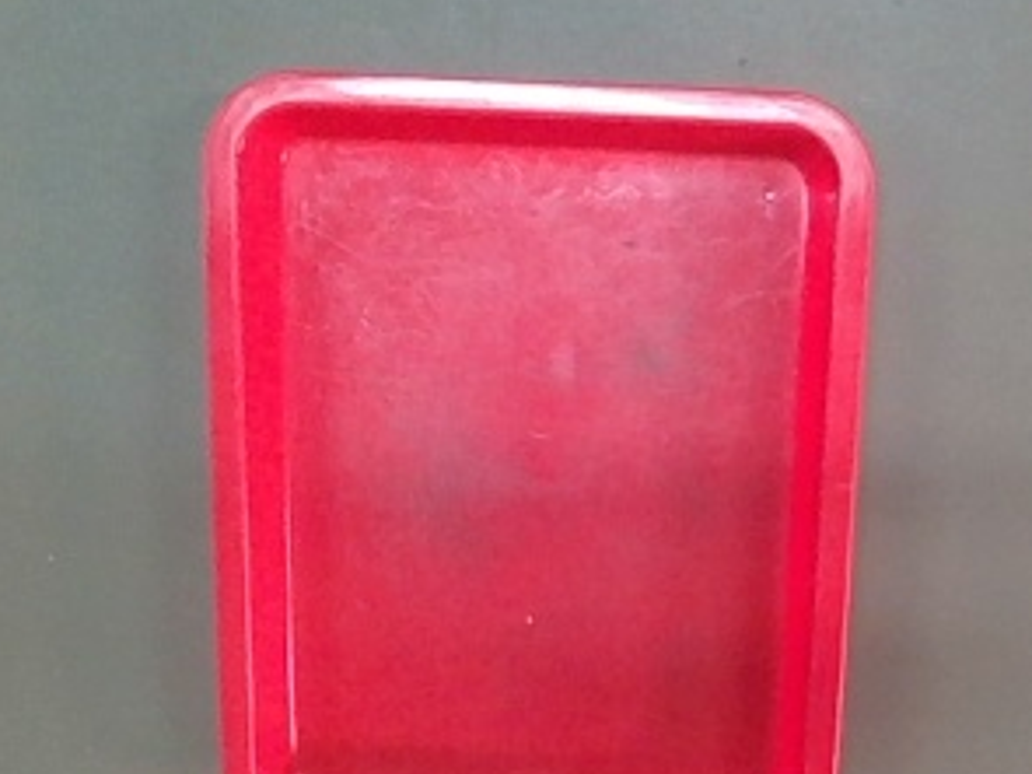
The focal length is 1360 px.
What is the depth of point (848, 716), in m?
0.61
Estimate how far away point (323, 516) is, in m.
0.58
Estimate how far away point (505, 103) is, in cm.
53.4
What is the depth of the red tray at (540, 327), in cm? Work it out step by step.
Real size ≈ 26.2 cm
Edge pixels: (216, 466), (853, 484)
Apparent size = √((853 − 216)² + (484 − 466)²) = 637 px
Distance = focal length × real size ÷ apparent size = 1360 × 26.2 ÷ 637 = 55.9 cm
